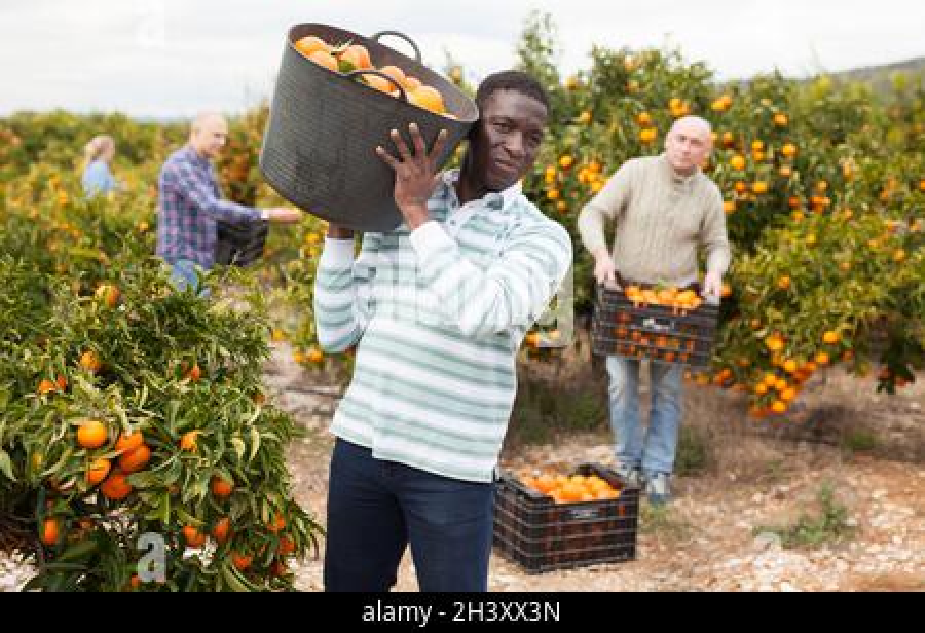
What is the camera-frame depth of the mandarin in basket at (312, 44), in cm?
222.7
